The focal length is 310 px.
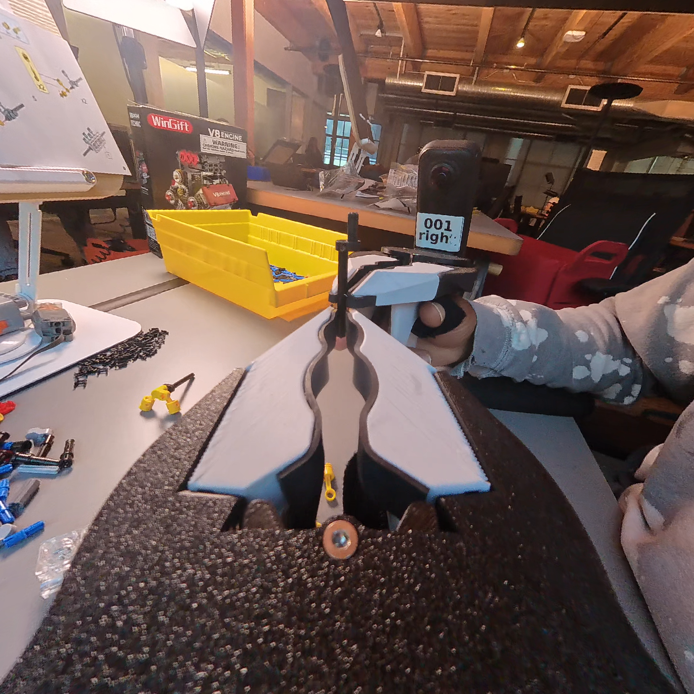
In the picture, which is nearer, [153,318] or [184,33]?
[153,318]

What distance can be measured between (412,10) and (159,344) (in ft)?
20.938

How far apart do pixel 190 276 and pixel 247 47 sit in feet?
14.470

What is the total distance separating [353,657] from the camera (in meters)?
0.041

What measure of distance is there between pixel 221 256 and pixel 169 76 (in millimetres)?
4999

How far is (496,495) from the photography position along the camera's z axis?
0.063 metres

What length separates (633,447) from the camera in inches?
13.74

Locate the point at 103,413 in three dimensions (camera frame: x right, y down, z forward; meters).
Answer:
(-0.203, 0.055, 0.256)

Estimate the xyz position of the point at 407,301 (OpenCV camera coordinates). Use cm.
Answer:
(3.3, -2.5, 17.0)

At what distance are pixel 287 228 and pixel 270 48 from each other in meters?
5.553

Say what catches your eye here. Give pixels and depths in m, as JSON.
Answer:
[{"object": "yellow bin", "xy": [233, 252], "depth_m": 0.419}, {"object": "thin black axle", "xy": [342, 279], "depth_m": 0.150}, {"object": "grey table", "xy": [201, 335], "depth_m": 0.387}, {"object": "white base plate", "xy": [98, 331], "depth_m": 0.354}, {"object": "white stand", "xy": [31, 232], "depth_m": 0.312}, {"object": "dark printed box", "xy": [185, 168], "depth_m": 0.573}]

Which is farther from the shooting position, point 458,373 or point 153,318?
point 153,318

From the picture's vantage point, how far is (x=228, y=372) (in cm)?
32.7

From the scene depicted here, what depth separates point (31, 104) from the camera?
10.53 inches

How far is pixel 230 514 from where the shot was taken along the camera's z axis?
0.060 metres

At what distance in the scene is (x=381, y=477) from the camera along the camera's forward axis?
7.1 centimetres

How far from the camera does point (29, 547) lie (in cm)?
16.9

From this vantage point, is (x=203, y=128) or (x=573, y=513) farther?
(x=203, y=128)
